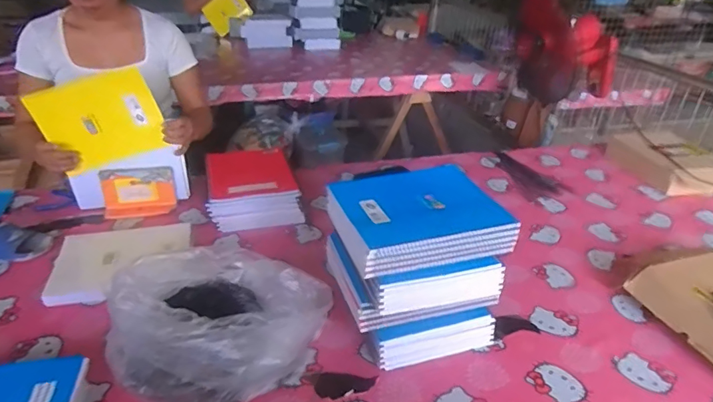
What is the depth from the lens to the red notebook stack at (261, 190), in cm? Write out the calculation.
Edge pixels: (207, 193), (301, 193)
True size across the line of sight ≈ 23.7 cm
Size in pixels = 301 - 207 = 94 px
Focal length ≈ 490 px
Distance from the camera = focal length * true size / size in pixels = 490 * 23.7 / 94 = 123.5 cm
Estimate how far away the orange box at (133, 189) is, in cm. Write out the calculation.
Edge pixels: (102, 194), (175, 189)
True size across the line of sight ≈ 17.7 cm
Size in pixels = sqrt((175 - 102)^2 + (194 - 189)^2) = 73 px
Distance from the camera = focal length * true size / size in pixels = 490 * 17.7 / 73 = 118.8 cm
